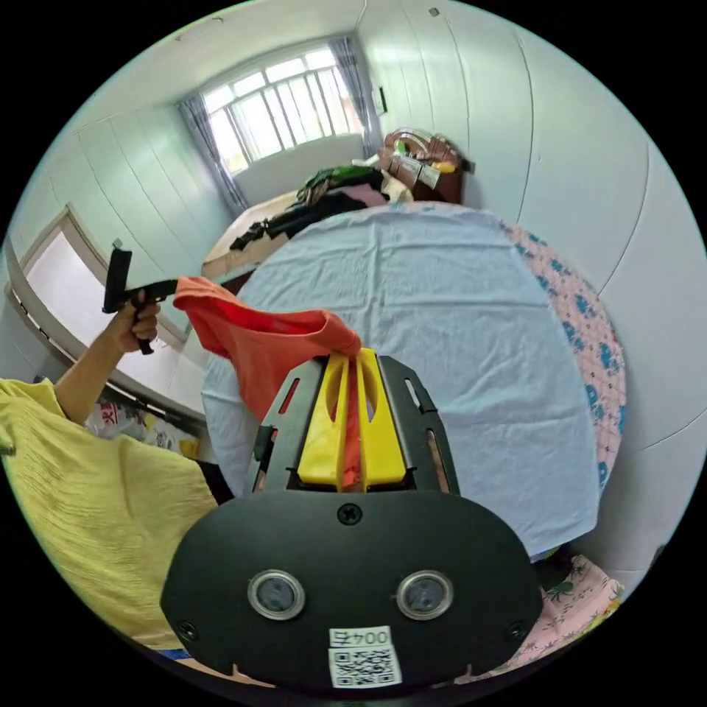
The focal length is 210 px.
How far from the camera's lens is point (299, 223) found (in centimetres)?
137.7

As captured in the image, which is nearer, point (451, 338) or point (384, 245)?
point (451, 338)

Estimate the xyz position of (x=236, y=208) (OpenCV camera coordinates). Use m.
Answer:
(-1.973, -2.500, 2.560)

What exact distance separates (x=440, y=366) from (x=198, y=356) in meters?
2.251

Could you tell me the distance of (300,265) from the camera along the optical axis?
0.647m

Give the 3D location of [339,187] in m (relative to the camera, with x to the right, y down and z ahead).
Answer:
(-0.115, -1.280, 1.227)

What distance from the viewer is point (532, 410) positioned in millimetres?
301

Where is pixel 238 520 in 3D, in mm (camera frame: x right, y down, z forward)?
(-32, 44, 40)

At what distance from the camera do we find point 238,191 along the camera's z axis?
233.8 cm

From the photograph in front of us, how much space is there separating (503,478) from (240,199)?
4.107 metres

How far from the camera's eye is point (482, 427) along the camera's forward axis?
1.032 feet

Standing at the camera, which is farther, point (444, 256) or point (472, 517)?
point (444, 256)

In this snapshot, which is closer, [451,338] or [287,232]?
[451,338]

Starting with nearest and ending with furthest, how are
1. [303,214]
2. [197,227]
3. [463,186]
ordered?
[463,186]
[303,214]
[197,227]

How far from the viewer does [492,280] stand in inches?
18.13

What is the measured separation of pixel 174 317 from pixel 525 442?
2.899m

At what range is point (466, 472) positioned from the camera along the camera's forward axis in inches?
11.27

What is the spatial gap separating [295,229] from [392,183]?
36.75 inches

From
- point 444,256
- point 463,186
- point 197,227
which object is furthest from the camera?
point 197,227

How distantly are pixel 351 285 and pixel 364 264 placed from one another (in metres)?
0.093

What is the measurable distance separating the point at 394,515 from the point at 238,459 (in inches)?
17.89

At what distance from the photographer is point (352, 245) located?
64.2 centimetres

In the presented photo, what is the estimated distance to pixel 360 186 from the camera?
121.2 centimetres
